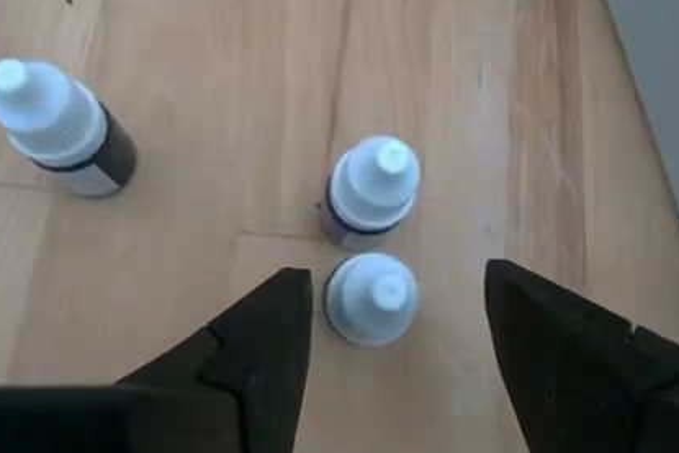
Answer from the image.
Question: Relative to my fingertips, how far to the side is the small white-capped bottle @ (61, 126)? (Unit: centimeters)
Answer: 6.4 cm left

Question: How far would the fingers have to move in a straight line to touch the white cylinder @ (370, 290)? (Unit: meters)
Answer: 0.019 m

